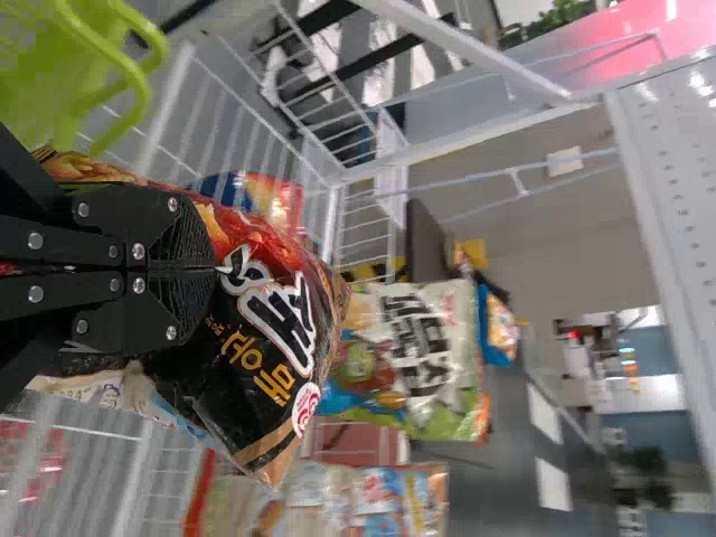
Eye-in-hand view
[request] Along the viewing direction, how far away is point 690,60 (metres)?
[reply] Approximately 0.418 metres.
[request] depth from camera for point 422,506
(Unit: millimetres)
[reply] Approximately 345 millimetres.
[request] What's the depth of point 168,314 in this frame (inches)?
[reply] Approximately 5.6 inches.
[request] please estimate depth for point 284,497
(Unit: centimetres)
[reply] Approximately 31.1 centimetres.
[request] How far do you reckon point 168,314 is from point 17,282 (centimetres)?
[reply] Approximately 5.4 centimetres.
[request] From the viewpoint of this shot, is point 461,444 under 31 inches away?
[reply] No.
